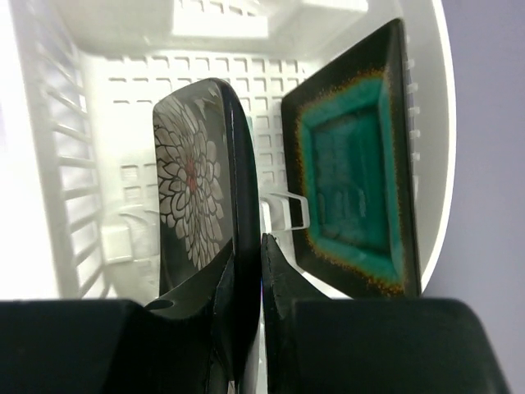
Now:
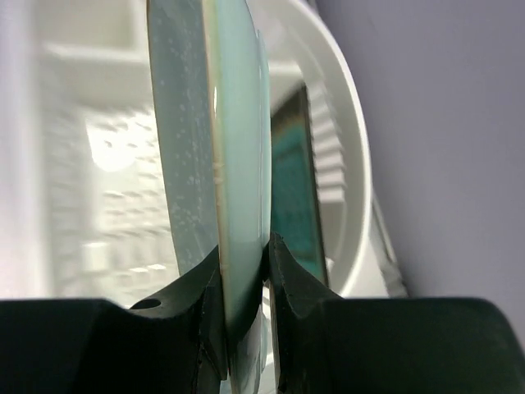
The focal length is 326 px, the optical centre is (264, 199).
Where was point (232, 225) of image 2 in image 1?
moved
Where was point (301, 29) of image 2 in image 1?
out of view
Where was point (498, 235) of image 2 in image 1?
out of view
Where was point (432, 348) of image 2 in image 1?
on the gripper
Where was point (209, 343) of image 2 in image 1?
on the gripper
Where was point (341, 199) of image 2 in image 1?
hidden
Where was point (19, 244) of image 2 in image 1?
out of view
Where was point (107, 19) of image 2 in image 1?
out of view
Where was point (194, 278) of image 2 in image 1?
on the gripper
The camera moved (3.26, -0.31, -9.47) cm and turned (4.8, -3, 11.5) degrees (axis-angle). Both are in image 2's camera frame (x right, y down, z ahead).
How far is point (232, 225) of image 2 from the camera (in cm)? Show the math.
In image 1: it moved, so can't triangulate
Depth ≈ 9.6 cm
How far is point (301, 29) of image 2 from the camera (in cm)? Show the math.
In image 1: out of view, so can't triangulate
Depth ≈ 36.8 cm
